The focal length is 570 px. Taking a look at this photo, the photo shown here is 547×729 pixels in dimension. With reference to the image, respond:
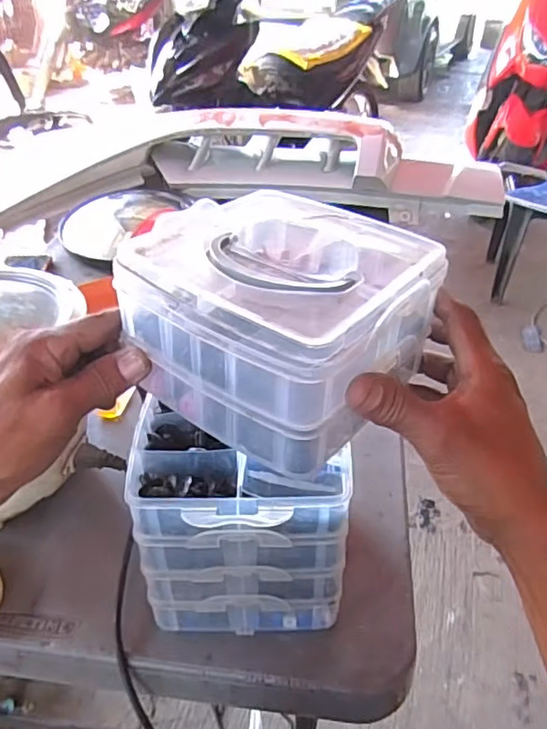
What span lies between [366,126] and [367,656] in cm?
89.3

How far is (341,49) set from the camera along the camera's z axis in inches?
82.06

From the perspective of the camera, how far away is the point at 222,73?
1677 millimetres

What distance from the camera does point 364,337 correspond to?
11.12 inches

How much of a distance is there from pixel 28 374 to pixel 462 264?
7.152 feet

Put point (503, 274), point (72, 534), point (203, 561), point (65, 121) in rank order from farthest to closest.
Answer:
point (65, 121), point (503, 274), point (72, 534), point (203, 561)

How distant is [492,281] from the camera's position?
2118mm

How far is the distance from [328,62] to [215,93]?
578 millimetres

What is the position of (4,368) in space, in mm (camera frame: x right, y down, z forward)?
(-147, 2, 313)

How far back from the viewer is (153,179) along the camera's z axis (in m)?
1.096

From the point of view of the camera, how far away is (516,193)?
1957 millimetres

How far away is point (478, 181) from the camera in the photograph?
1.014m

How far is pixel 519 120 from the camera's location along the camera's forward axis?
228.4 centimetres

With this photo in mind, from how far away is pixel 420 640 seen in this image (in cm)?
111.7

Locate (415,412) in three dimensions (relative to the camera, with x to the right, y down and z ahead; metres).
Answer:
(0.074, 0.025, 0.300)

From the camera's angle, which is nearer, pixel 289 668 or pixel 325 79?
pixel 289 668

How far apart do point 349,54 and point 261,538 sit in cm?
216.7

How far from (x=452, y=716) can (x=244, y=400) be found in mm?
978

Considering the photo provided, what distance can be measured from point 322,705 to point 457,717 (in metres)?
0.758

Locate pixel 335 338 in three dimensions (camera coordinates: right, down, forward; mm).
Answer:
(29, -12, 270)

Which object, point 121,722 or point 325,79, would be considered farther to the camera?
point 325,79

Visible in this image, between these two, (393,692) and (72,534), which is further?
(72,534)

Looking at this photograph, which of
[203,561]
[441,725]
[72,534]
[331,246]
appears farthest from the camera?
[441,725]
